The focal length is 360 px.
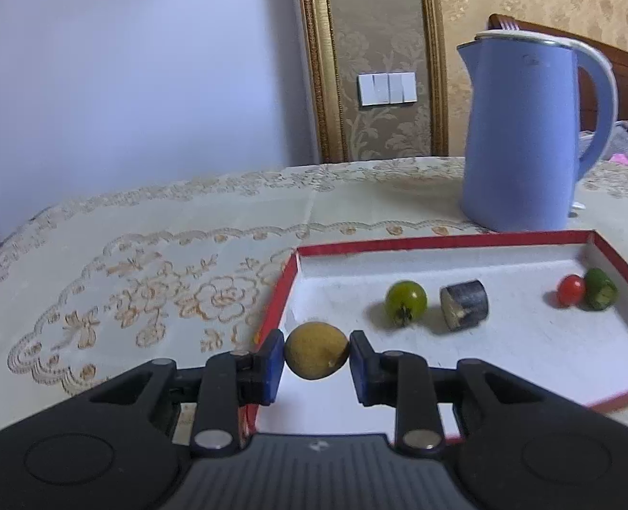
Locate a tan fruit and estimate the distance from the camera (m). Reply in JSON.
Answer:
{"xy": [315, 350], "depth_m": 0.133}

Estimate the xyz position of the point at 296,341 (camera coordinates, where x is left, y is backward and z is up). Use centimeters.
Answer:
(0.7, -13.6, -3.4)

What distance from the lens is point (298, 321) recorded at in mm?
288

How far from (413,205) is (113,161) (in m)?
0.91

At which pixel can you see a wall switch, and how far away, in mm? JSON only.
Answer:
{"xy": [383, 88], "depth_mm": 910}

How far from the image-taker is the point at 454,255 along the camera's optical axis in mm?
312

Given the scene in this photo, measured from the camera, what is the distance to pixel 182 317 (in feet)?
1.02

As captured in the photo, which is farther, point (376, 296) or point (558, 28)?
point (558, 28)

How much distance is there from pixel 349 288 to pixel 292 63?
2.739 ft

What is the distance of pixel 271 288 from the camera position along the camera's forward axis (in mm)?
335

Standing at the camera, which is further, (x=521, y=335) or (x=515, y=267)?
(x=515, y=267)

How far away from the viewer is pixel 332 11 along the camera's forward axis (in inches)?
30.89

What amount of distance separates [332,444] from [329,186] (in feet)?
1.64

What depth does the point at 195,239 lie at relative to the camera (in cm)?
44.1

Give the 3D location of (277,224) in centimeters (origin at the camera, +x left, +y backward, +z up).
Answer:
(4.6, -44.8, 3.9)

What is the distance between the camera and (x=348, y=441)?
6.2 cm

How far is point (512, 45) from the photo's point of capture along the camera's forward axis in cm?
27.7

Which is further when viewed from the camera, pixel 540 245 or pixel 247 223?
pixel 247 223

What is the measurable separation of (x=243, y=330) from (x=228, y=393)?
0.704 ft
